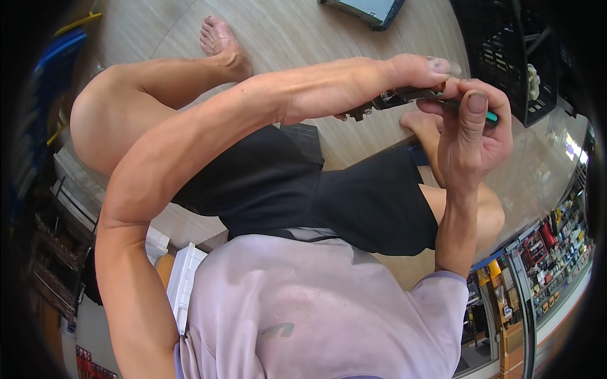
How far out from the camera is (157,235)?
0.998 meters

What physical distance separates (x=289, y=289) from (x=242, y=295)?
0.240 feet

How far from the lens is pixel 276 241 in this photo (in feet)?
1.009

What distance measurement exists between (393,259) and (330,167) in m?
1.173

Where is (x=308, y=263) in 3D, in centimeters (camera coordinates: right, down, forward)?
(0.6, 11.5, 30.9)

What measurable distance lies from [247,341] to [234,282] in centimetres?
7.0

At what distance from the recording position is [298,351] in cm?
12.8

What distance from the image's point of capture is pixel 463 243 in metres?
0.212

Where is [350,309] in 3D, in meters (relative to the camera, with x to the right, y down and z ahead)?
(0.057, 0.142, 0.206)

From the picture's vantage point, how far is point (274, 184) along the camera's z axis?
34.0 cm

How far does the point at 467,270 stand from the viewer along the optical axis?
23.8cm

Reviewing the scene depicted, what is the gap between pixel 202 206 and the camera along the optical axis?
0.964 ft

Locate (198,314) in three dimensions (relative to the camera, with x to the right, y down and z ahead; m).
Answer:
(-0.100, 0.113, 0.137)

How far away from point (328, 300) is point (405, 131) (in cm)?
62.5

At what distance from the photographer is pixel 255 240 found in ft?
0.938

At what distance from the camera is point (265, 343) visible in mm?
130
